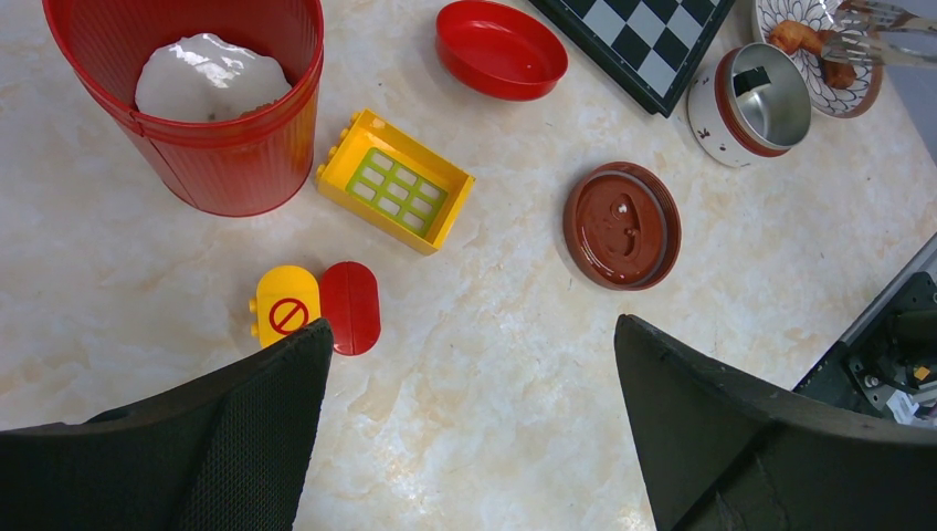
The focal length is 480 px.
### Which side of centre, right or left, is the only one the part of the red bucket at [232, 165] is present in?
left

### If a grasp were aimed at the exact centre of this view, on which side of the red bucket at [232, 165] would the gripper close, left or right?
right

